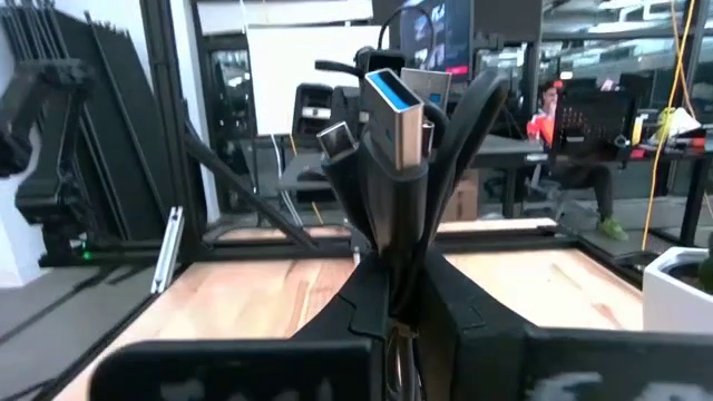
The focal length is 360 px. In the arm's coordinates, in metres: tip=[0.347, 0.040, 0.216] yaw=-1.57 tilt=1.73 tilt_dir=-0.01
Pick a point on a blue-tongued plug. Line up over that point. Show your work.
Blue-tongued plug: at (397, 106)
Spot straight below the gripper: below the picture
Gap right in the picture ≈ -0.003 m
Gap up in the picture ≈ -0.025 m, ignoring height (the point only appears above the landing spot because of the viewpoint)
Picture right, in the arm's axes = (cos(yaw), sin(yaw)) = (cos(-1.57), sin(-1.57)) = (0.001, -1.000)
Picture up, in the arm's axes = (-sin(yaw), cos(yaw)) = (1.000, 0.001)
Move = gap right · picture right + gap up · picture up = -0.003 · (0.001, -1.000) + (-0.025) · (1.000, 0.001) = (-0.025, 0.003) m
Target = tip + move = (0.347, 0.040) + (-0.025, 0.003) = (0.322, 0.043) m
Distance to move = √((-0.025)² + 0.003²) = 0.025 m
Already lined up (within 0.02 m)? 0.025 ≥ 0.02, so no
